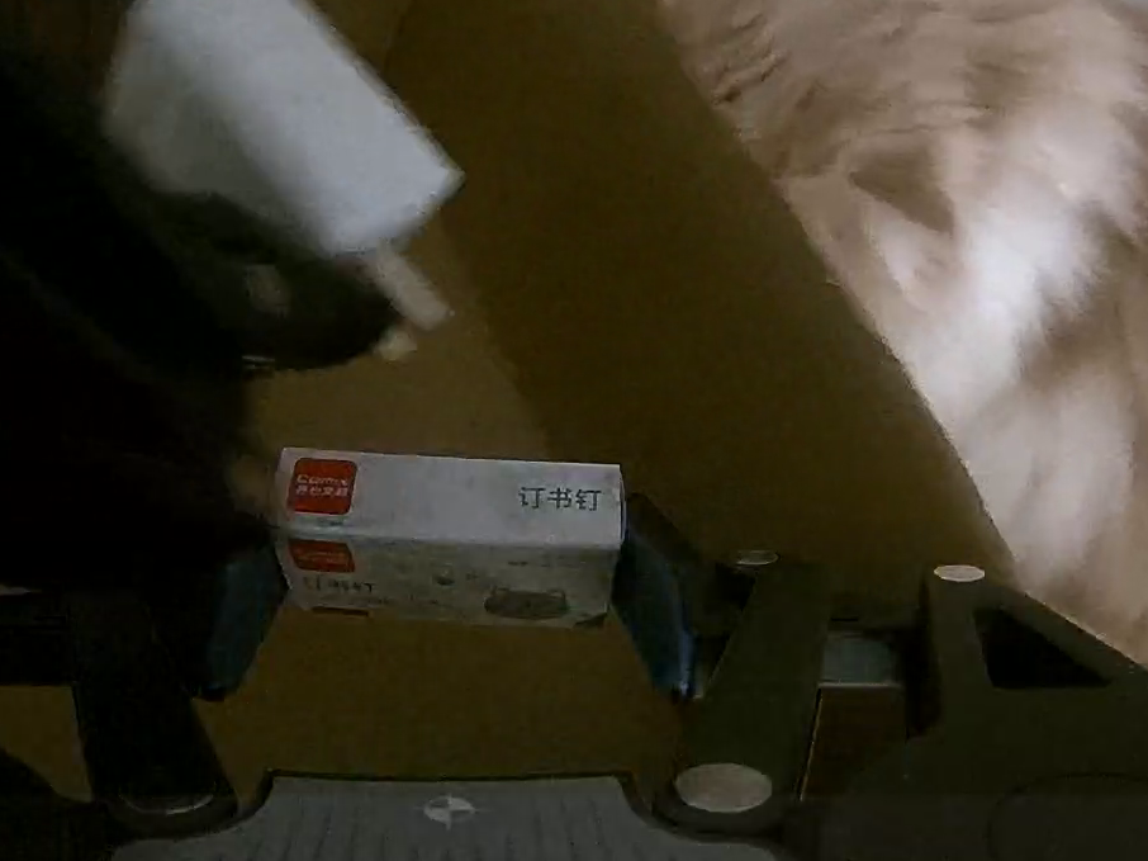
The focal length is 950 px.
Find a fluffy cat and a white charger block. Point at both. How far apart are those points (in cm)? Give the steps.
Fluffy cat: at (1044, 187), depth ≈ 24.0 cm
White charger block: at (235, 95), depth ≈ 13.3 cm
Gap across the image ≈ 20.9 cm
Depth gap = 24.0 - 13.3 = 10.7 cm
Straight-line distance = sqrt(gap across the image^2 + depth gap^2) = sqrt(20.9^2 + 10.7^2) = 23.5 cm
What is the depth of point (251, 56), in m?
0.135
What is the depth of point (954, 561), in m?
0.135
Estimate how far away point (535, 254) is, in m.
0.235
